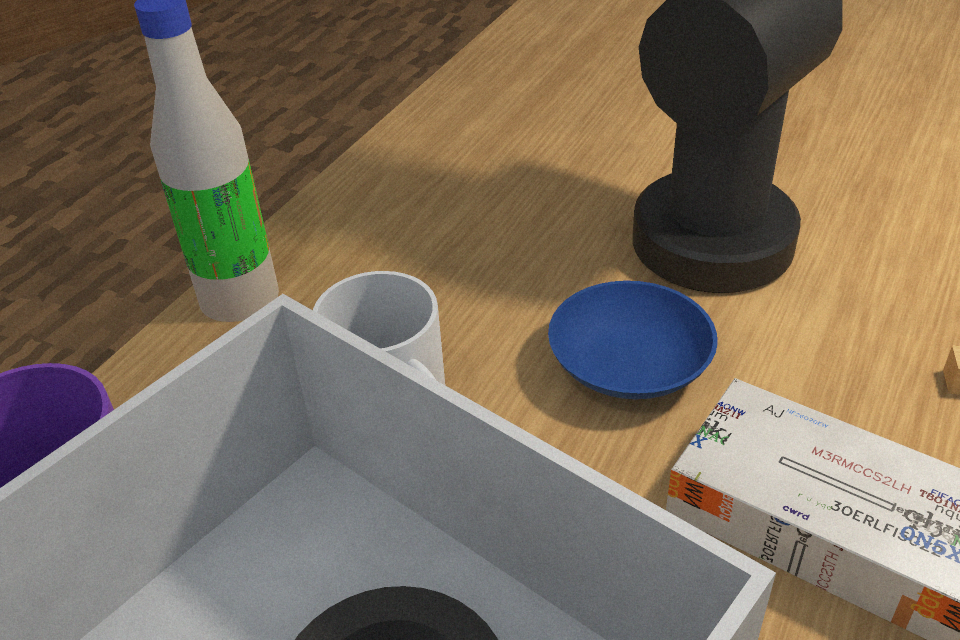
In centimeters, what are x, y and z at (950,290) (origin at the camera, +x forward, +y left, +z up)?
(70.6, -34.2, 2.1)

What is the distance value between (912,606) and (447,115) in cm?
60.8

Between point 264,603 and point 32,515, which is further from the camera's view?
point 264,603

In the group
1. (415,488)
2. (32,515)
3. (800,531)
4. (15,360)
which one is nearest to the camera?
(32,515)

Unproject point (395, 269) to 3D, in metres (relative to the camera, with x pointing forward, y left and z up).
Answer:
(0.753, 0.065, 0.039)

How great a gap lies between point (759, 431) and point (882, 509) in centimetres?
7.8

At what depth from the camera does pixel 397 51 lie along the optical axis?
258.4cm

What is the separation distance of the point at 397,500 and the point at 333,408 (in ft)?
0.222

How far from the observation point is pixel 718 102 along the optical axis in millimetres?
622

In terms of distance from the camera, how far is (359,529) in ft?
1.855

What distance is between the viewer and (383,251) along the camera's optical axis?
2.531 ft

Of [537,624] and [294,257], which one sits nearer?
[537,624]

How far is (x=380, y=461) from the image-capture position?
56.6 centimetres

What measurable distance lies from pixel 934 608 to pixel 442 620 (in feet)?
0.806

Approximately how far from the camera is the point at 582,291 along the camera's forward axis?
2.230ft

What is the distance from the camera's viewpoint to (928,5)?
1.064 m

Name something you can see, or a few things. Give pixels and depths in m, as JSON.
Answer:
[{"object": "bowl", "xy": [632, 339], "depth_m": 0.676}]

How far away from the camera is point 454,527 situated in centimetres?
55.0
